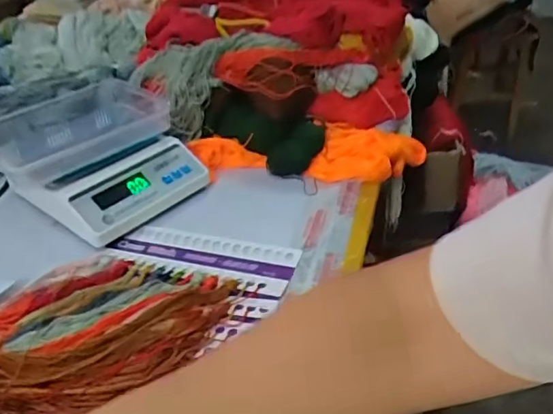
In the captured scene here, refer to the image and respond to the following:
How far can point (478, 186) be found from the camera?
4.549 feet

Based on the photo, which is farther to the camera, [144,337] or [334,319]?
[144,337]

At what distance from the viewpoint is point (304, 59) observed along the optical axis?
773 millimetres

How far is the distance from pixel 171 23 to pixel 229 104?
0.610ft

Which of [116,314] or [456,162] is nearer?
[116,314]

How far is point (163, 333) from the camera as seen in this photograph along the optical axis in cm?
49.1

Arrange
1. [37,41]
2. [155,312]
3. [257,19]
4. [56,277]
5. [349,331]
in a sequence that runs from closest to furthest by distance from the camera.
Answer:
[349,331] < [155,312] < [56,277] < [257,19] < [37,41]

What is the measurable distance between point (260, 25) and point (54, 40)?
1.674 feet

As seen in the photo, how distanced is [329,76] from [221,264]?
34.8 cm

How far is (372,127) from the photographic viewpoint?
75.8 centimetres

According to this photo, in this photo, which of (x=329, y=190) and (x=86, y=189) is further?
(x=329, y=190)

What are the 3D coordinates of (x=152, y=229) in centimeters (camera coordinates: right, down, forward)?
(-15.8, 2.8, 65.7)

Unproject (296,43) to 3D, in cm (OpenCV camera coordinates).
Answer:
(3.0, -24.2, 76.1)

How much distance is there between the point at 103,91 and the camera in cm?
79.6

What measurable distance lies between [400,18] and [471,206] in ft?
2.539

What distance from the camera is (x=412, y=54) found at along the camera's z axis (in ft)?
2.979

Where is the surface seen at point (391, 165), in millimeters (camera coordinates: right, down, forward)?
(161, -59, 721)

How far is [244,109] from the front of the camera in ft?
2.556

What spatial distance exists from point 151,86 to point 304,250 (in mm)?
398

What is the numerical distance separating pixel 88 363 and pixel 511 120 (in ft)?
6.077

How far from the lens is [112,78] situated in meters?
0.829

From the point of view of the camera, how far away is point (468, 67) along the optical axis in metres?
2.033

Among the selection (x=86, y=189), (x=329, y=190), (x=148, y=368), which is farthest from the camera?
(x=329, y=190)
